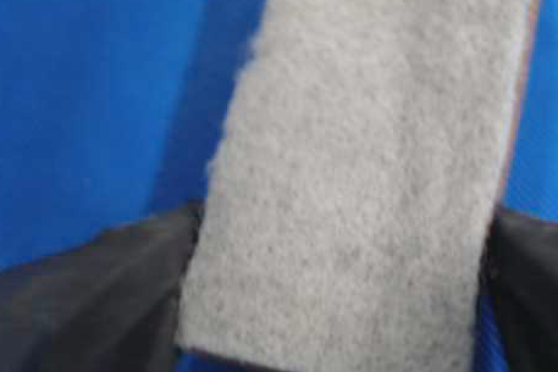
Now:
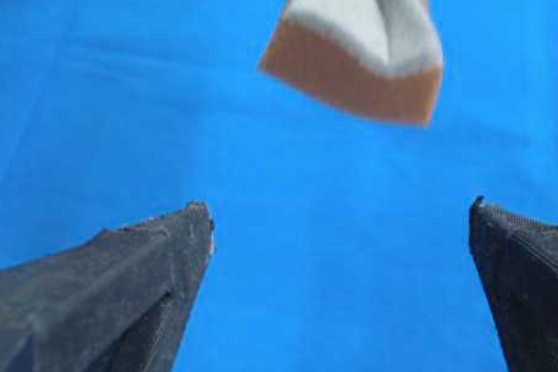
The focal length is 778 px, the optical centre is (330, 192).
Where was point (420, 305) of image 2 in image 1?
out of view
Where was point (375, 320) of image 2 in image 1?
out of view
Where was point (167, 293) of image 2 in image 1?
on the gripper
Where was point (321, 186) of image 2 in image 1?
out of view
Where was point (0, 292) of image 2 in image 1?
on the gripper
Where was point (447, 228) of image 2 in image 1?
out of view
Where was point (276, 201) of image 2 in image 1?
out of view
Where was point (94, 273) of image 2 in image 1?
on the gripper
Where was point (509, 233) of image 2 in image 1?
on the gripper
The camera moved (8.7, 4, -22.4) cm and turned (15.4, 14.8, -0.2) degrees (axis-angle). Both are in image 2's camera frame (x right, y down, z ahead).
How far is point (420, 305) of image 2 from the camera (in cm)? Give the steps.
Same point in image 1: out of view, so can't triangulate
Estimated depth ≈ 34.8 cm
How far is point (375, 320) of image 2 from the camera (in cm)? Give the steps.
Same point in image 1: out of view, so can't triangulate
Estimated depth ≈ 34.3 cm
